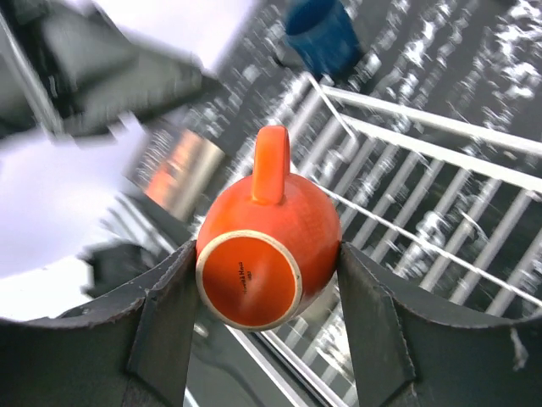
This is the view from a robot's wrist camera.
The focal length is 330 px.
> Adding atmospheric haze in post, where far objects fade toward gray, which of the dark blue mug or the orange cup would keep more of its original color?
the orange cup
> If a depth image from this camera shows near things brighter, would the orange cup appear darker than the dark blue mug?
no
